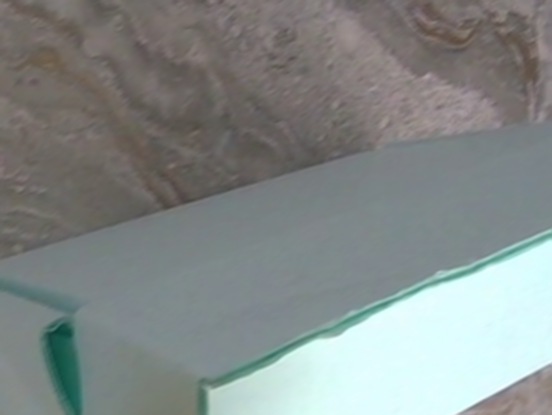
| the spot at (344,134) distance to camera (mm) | 267 |
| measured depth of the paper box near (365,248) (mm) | 123 |
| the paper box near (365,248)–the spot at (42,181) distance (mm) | 115 |
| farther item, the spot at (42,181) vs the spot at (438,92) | spot at (438,92) |
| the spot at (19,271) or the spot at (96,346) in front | spot at (96,346) |
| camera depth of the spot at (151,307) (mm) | 105 |
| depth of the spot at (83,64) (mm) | 213 |
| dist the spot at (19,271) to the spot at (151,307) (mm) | 71 |
